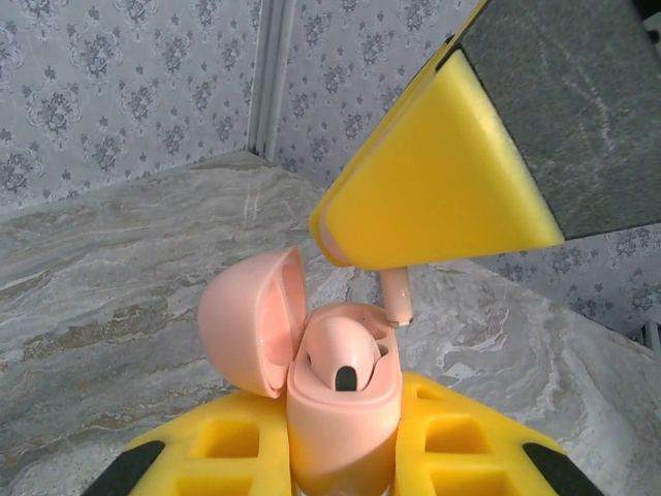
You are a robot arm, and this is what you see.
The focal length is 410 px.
Q1. depth of the pink charging case @ (x=341, y=414)
a) 0.085 m b) 0.040 m c) 0.058 m
A1. c

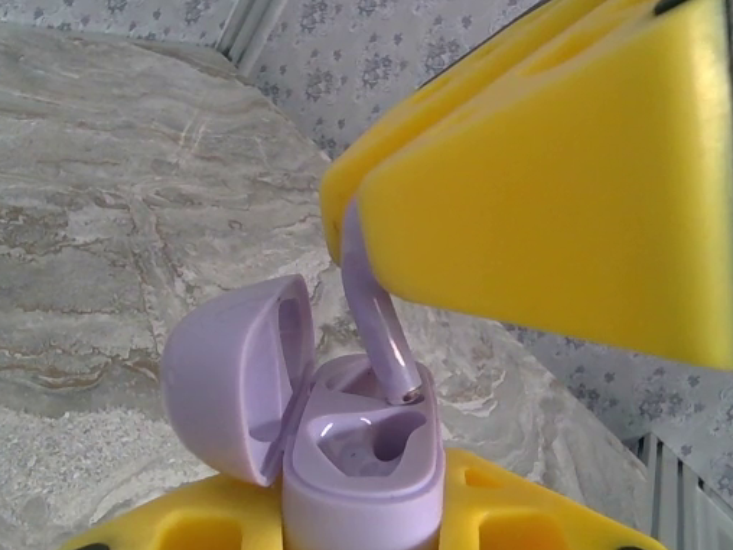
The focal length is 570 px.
Q2. depth of the lid @ (x=230, y=376)
a) 0.107 m b) 0.312 m c) 0.182 m d) 0.062 m
A2. d

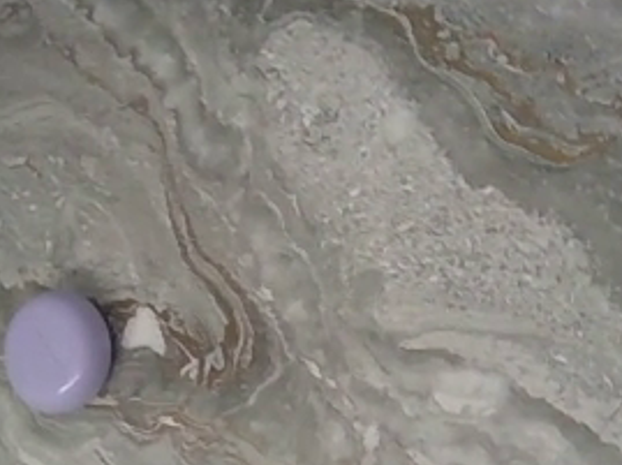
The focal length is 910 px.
Q3. depth of the point at (x=311, y=183)
a) 0.326 m b) 0.183 m
A3. a

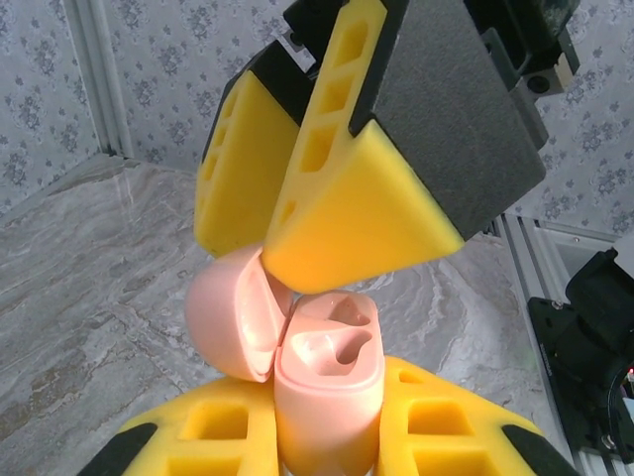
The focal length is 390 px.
Q4. depth of the salmon-pink charging case @ (x=329, y=387)
a) 0.062 m b) 0.103 m c) 0.037 m d) 0.172 m
A4. a

